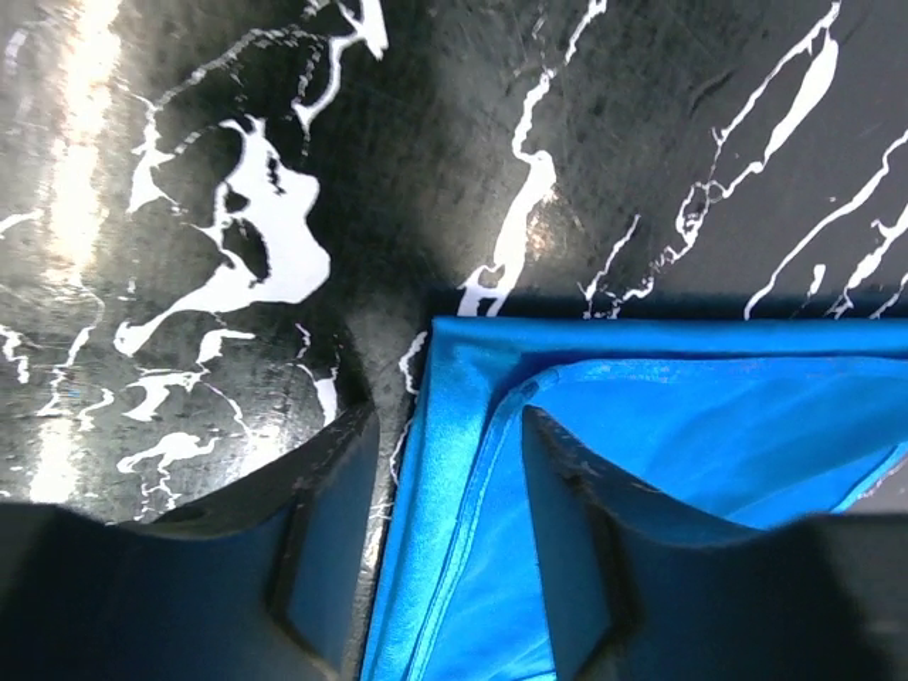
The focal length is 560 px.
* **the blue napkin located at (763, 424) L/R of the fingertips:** right
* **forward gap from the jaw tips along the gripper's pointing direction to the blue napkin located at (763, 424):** 2.7 cm
